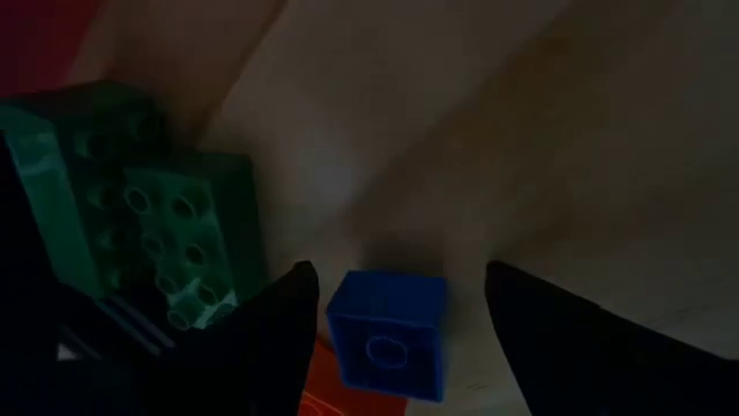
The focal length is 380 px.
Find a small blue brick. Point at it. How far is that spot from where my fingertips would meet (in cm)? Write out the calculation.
Where the fingertips would meet: pixel (406, 276), depth ≈ 11.0 cm
Small blue brick: pixel (386, 307), depth ≈ 11.2 cm
Forward = object depth - fingertip depth = 11.2 - 11.0 = 0.2 cm
Right of the fingertips ≈ -0.6 cm
Down from the fingertips ≈ 1.0 cm
Straight-line distance = √(forward² + right² + down²) = √(0.2² + (-0.6)² + 1.0²) = 1.2 cm
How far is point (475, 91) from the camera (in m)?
0.088
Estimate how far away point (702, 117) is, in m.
0.077
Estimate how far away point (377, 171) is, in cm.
10.6
